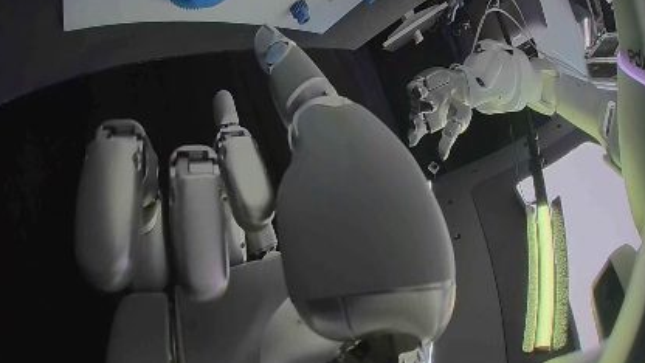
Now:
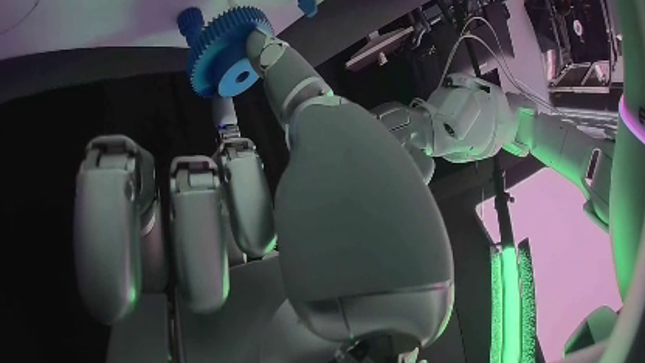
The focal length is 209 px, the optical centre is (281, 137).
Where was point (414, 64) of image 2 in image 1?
[450, 38]
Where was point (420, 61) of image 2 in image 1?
[457, 36]
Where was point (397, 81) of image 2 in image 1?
[435, 58]
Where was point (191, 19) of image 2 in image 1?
[302, 6]
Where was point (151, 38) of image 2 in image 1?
[270, 19]
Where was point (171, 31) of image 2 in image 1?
[283, 15]
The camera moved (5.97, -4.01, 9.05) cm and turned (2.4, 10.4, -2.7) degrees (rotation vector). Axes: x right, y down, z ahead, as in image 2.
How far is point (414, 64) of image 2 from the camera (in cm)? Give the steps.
Same point in image 1: (450, 38)
Lens distortion: too large to triangulate
Depth by eye: about 214.0 cm
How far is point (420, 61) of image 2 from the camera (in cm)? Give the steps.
Same point in image 1: (457, 36)
Lens distortion: too large to triangulate
Depth by eye: about 205.9 cm
